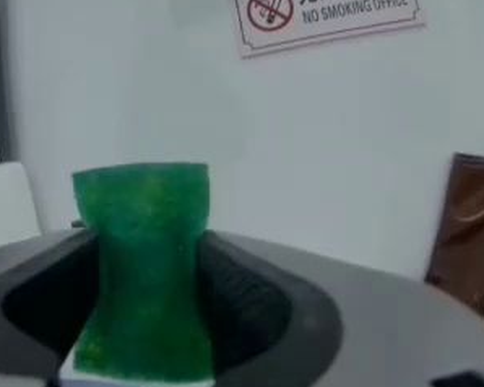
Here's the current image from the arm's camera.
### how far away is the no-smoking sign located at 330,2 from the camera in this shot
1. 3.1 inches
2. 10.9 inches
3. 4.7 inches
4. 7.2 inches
2

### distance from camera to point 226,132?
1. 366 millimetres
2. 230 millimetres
1

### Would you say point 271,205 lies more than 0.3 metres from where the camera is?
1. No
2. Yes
2

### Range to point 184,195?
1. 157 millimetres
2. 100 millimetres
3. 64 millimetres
2

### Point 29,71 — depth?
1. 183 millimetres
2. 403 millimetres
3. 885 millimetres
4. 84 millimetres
2

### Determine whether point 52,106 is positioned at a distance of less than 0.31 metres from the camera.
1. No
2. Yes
1

